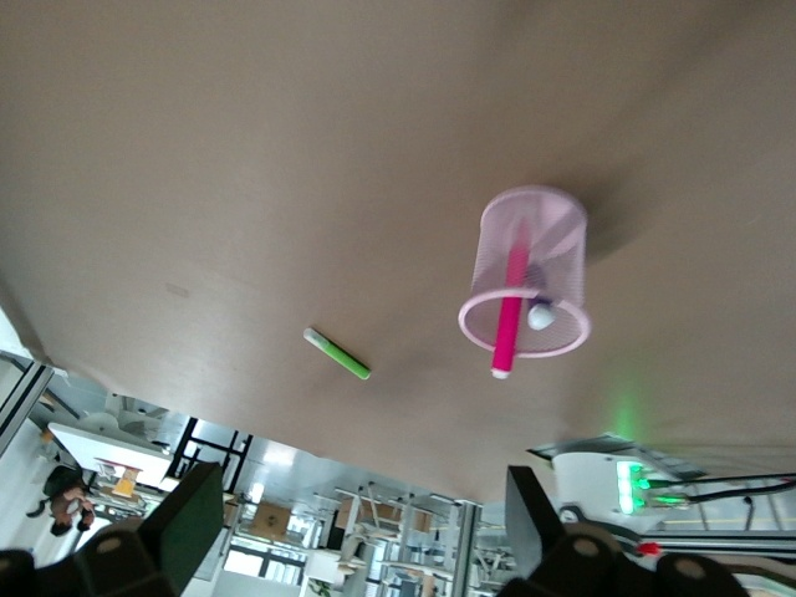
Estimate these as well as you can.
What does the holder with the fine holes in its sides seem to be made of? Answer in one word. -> Metal
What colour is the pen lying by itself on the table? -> The pen is green with a pale end.
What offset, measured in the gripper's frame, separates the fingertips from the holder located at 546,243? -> right 4.3in; up 3.1in; forward 6.6in
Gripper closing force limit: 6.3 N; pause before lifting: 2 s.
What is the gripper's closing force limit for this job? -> The closing force limit is 6.3 N.
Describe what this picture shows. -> An upside-down view from a gripper shows a tabletop with a pen lying on it and a mesh cup holding a marker, with a cluttered workspace and a person in the background.
